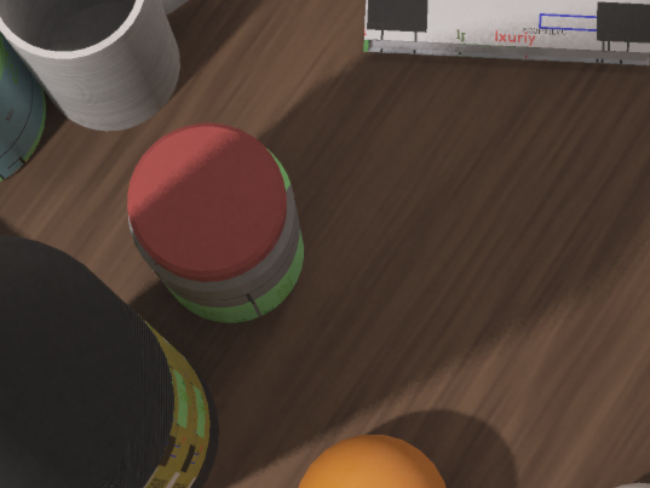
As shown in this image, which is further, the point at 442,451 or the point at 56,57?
the point at 442,451

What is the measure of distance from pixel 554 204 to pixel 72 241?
0.737 feet

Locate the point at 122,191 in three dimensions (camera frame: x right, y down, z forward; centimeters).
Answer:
(-9.4, -2.4, 66.5)

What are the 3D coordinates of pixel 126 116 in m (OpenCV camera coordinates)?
(-0.091, -0.058, 0.654)

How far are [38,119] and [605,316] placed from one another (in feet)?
0.903

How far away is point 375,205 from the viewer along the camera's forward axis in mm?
661

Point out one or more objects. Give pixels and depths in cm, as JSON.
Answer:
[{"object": "bottle", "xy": [41, 400], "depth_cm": 37.9}, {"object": "jar", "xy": [217, 222], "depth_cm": 54.4}]

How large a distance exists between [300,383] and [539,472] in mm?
115

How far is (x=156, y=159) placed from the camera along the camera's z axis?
21.61 inches

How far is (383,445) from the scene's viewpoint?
1.942 feet

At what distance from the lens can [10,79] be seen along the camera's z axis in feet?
1.976

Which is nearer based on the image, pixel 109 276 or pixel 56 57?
pixel 56 57

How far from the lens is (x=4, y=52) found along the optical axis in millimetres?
592

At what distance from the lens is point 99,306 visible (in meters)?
0.410

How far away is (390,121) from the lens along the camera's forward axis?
66.8 centimetres

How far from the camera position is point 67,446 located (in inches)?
15.44

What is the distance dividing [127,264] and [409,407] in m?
0.145
